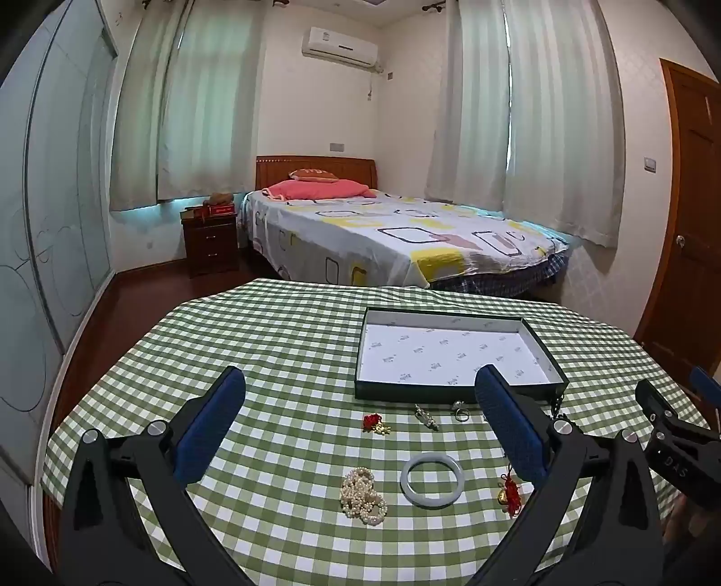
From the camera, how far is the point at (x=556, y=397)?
About 32.8 centimeters from the camera.

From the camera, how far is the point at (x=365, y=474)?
About 24.5 centimeters from the camera.

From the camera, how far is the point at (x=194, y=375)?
About 35.9 centimeters from the camera.

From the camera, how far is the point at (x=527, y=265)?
About 117.0 centimeters from the camera.

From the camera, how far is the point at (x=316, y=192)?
About 214.9 centimeters from the camera.

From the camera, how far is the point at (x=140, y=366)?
About 34.9 centimeters from the camera.

